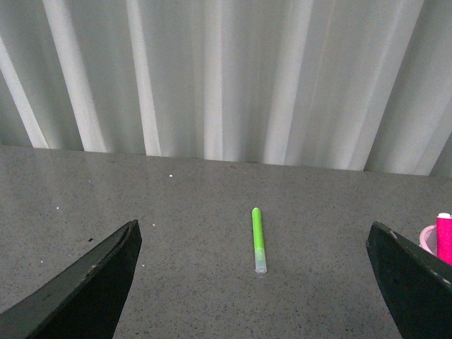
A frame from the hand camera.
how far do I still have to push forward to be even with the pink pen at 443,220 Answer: 20.0 centimetres.
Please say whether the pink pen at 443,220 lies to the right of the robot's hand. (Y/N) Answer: Y.
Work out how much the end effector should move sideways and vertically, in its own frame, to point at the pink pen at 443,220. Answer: Right 26.9 centimetres and down 16.1 centimetres.
